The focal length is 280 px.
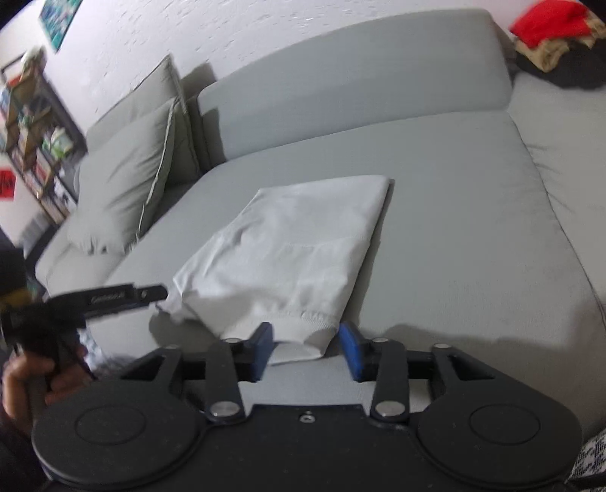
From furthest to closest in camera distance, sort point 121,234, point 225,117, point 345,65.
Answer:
point 225,117 > point 121,234 > point 345,65

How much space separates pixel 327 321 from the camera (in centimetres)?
21.1

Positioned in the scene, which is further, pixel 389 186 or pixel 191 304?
pixel 389 186

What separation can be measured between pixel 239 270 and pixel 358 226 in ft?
0.474

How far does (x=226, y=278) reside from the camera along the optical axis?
12.37 inches

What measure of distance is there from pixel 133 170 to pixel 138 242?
0.713 feet

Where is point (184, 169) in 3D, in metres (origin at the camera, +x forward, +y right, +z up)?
(0.795, -0.395, 0.293)

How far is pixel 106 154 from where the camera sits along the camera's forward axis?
2.387 ft

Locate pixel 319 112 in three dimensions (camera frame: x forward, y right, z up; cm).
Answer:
(59.9, 2.4, 35.5)

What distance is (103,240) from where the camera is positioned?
2.112 ft

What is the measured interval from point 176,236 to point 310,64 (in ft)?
1.634

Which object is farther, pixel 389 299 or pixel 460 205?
pixel 460 205

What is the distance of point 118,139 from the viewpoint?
70.0 centimetres

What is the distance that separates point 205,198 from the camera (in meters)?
0.596

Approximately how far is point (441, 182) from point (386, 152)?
0.461 ft

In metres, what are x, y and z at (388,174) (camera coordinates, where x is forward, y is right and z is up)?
(0.377, 0.114, 0.125)

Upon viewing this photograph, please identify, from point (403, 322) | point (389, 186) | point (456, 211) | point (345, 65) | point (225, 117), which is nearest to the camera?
point (403, 322)

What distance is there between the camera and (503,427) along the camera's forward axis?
42 mm

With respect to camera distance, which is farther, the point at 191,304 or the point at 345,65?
the point at 345,65

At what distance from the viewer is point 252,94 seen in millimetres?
653

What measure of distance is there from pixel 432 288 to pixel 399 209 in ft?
0.435

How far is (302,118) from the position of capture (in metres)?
0.626

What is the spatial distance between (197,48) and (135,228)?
637 mm
